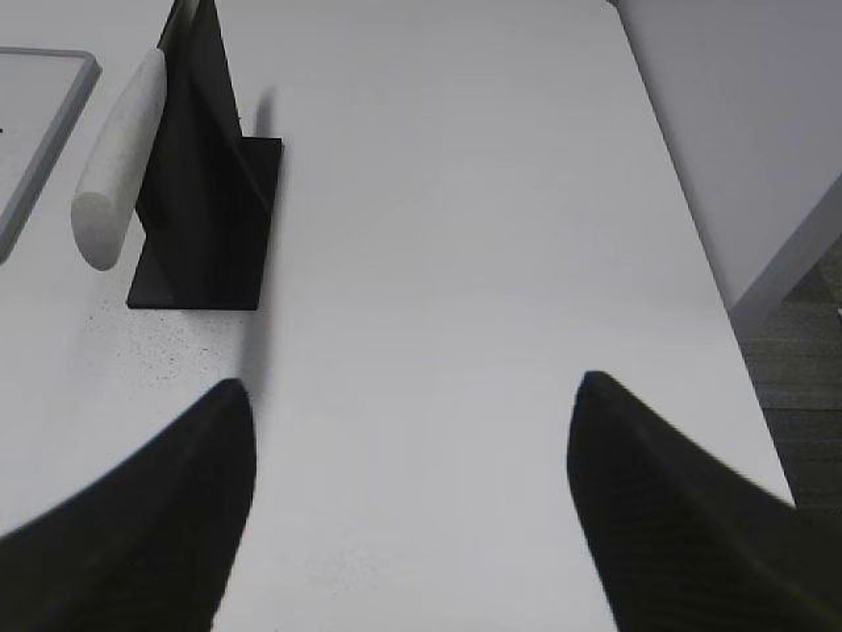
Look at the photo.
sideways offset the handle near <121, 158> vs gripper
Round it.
Left: 12 centimetres

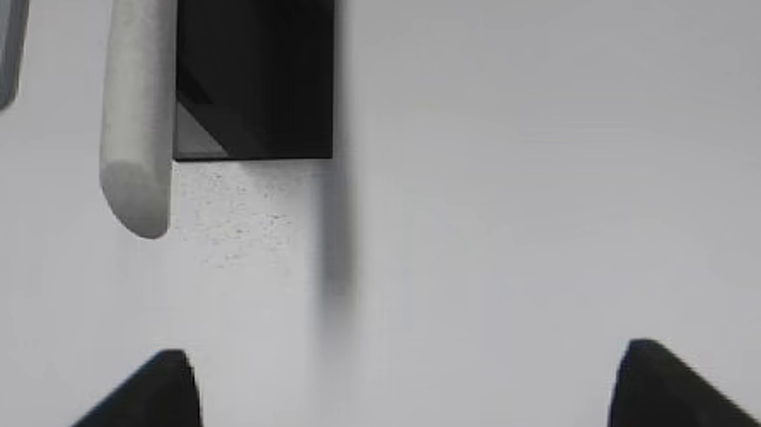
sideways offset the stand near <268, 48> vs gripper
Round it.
Left: 6 centimetres

